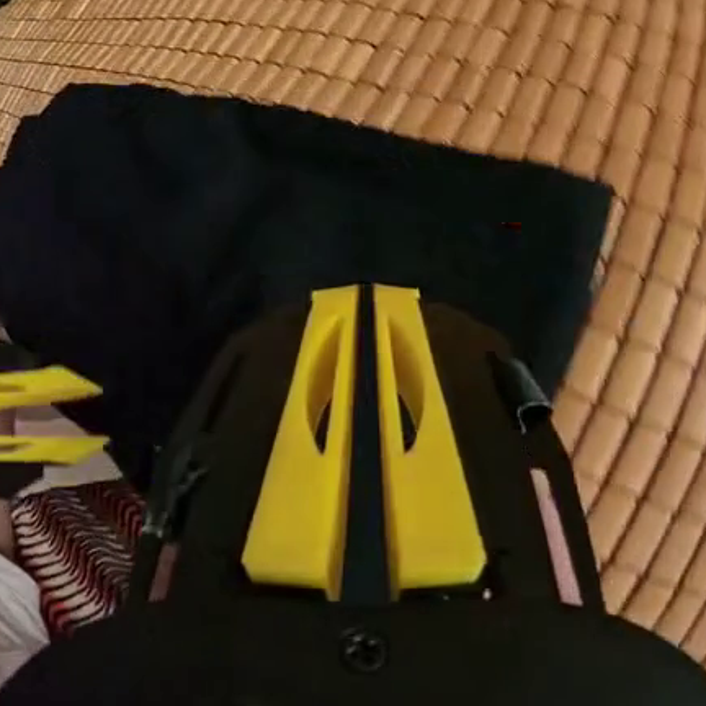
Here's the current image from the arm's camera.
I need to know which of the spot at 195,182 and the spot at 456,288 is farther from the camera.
That would be the spot at 195,182.
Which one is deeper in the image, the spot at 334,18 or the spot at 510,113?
The spot at 334,18.
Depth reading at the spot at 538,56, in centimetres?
The depth is 27.7cm.
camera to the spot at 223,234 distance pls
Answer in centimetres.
The camera is 32.6cm from the spot at 223,234.
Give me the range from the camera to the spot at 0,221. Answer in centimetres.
It's roughly 37.1cm from the lens.
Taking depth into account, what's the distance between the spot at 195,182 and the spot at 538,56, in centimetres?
roughly 28.5cm
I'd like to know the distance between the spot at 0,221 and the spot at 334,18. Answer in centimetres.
I'd say 37.9cm.
